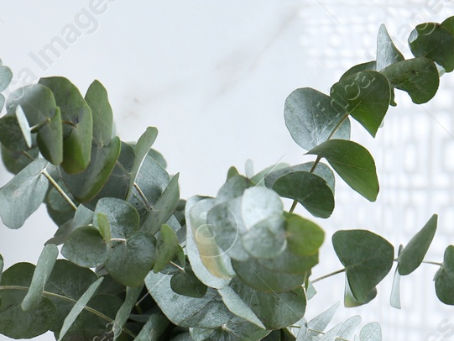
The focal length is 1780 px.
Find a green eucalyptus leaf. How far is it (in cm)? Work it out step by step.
Location: (72, 124)
Edges: (62, 77), (82, 170)
Span in pixels = √((82 − 62)² + (170 − 77)²) = 95 px
Physical span ≈ 5.0 cm
Depth = focal length × physical span ÷ span in pixels = 1780 × 5.0 ÷ 95 = 93.7 cm
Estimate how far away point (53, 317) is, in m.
1.01
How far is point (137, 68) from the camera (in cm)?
121.8
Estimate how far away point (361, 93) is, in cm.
97.0
